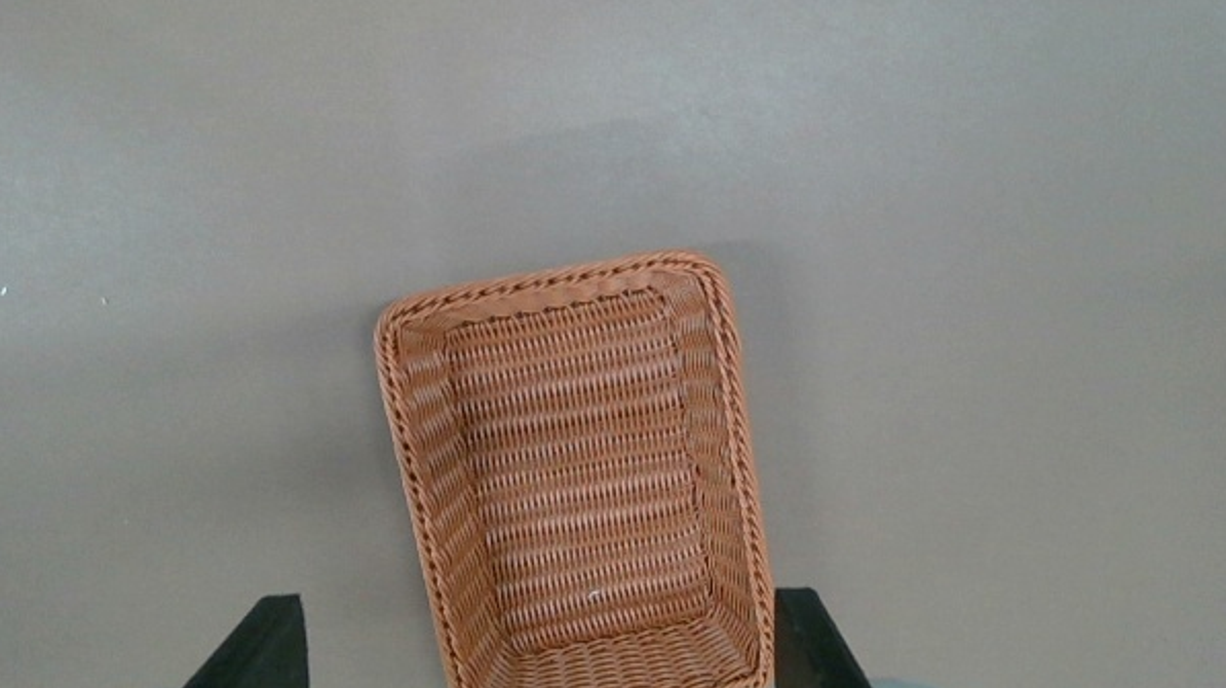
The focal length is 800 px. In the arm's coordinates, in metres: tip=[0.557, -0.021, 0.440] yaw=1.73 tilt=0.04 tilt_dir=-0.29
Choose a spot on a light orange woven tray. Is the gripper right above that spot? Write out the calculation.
Light orange woven tray: pixel (563, 403)
Going straight down, the gripper lands at: (584, 307)
Offset right in the picture ≈ -0.017 m
Offset up in the picture ≈ -0.073 m
Picture right, in the arm's axes = (cos(yaw), sin(yaw)) = (cos(1.73), sin(1.73)) = (-0.159, 0.987)
Picture up, in the arm's axes = (-sin(yaw), cos(yaw)) = (-0.987, -0.159)
Move = offset right × picture right + offset up × picture up = -0.017 × (-0.159, 0.987) + (-0.073) × (-0.987, -0.159) = (0.075, -0.005) m
Goal = tip + move = (0.557, -0.021) + (0.075, -0.005) = (0.632, -0.026) m
Distance to move = √(0.075² + (-0.005)²) = 0.075 m
Lined up (within 0.02 m)? 0.075 ≥ 0.02, so no
